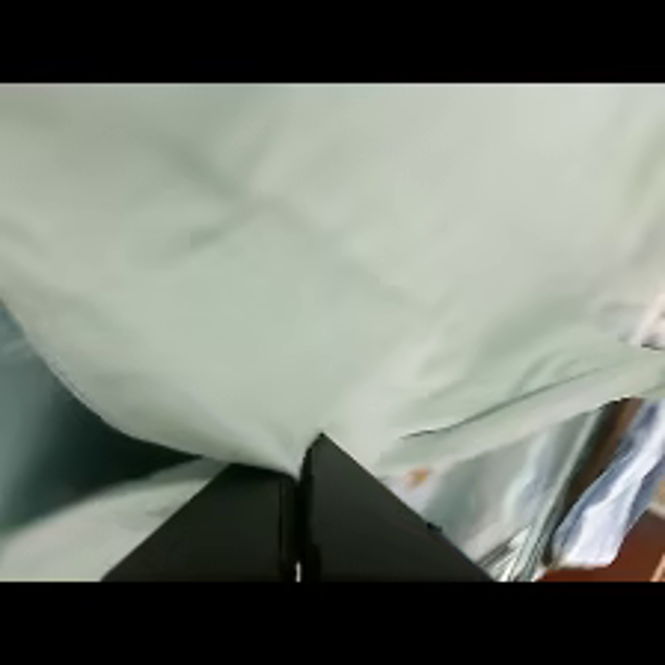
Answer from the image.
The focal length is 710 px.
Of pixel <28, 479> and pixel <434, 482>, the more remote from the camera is pixel <434, 482>.
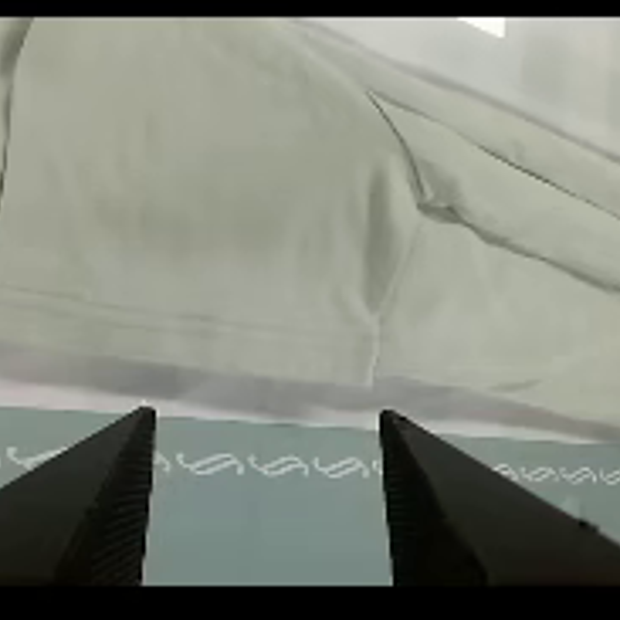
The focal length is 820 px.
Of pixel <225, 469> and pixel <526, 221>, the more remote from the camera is pixel <526, 221>.
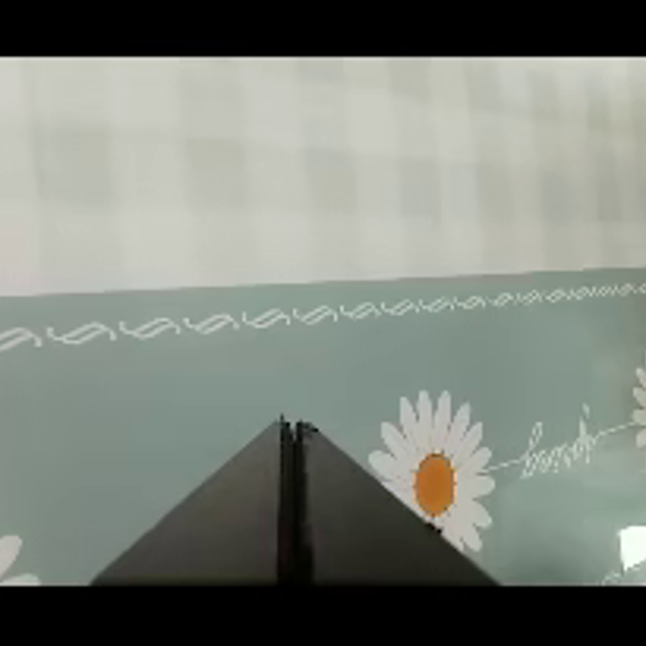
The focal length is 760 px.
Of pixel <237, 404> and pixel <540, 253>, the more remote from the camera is pixel <540, 253>.
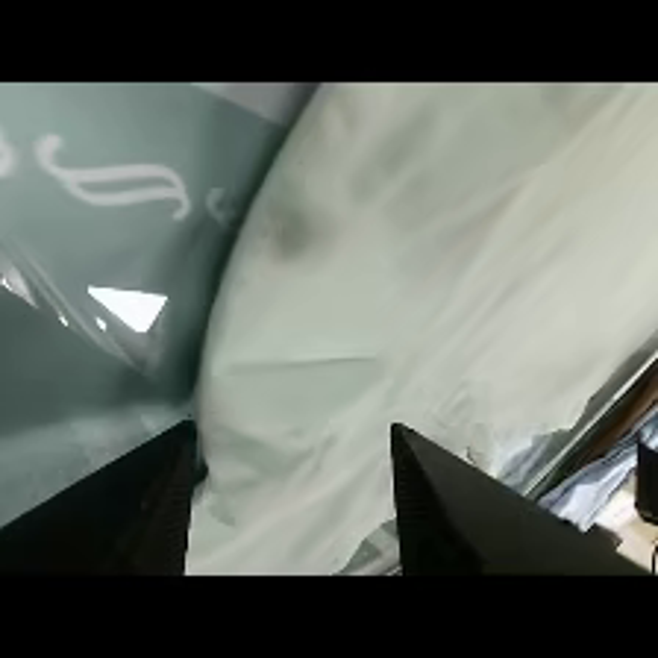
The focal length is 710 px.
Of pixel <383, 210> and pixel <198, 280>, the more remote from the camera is pixel <383, 210>.
